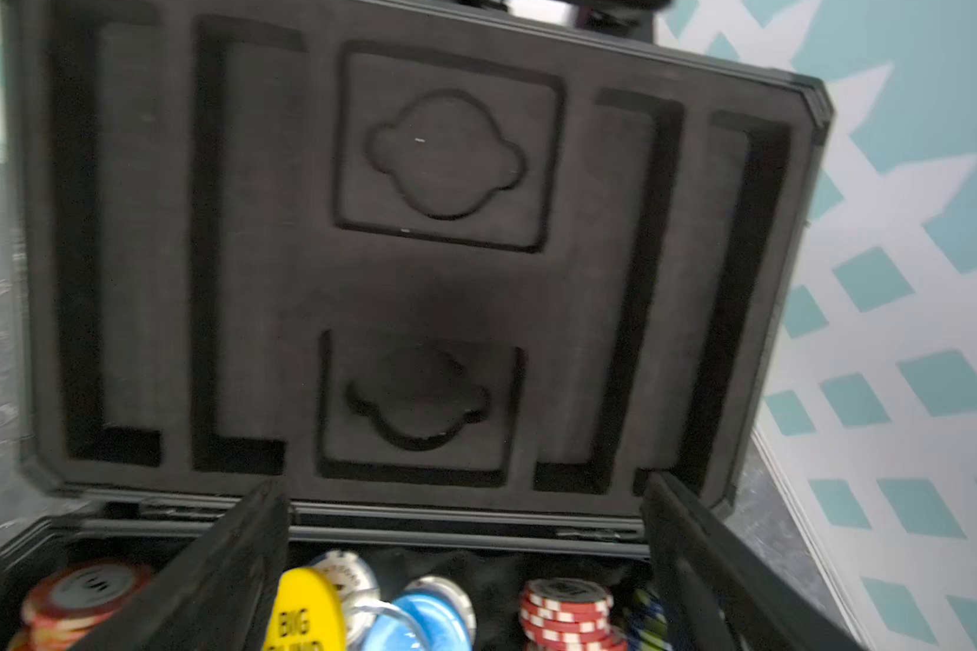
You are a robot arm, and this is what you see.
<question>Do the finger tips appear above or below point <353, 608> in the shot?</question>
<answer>Above</answer>
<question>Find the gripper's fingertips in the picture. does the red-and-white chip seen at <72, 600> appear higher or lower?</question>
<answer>Lower</answer>
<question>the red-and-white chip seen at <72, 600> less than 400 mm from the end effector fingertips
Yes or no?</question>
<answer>Yes</answer>
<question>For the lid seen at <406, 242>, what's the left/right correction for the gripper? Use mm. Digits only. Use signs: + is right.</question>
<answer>-25</answer>
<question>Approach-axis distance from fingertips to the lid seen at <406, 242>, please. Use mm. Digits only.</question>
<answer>96</answer>
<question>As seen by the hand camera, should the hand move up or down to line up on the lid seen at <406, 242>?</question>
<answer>up</answer>
